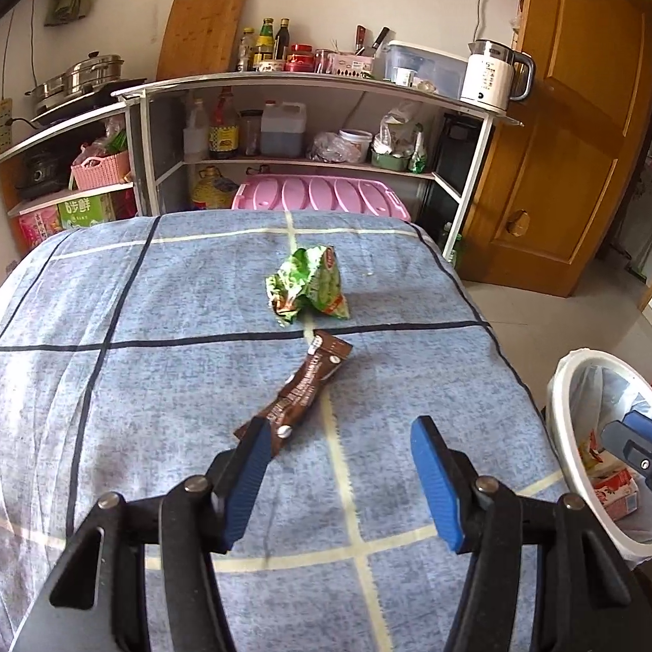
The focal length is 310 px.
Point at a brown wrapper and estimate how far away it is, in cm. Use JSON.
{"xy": [301, 392], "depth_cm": 18.8}
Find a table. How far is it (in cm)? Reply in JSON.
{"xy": [91, 400], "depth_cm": 16.5}
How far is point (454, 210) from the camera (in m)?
1.04
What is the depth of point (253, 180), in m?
0.98
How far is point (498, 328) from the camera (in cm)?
110.4
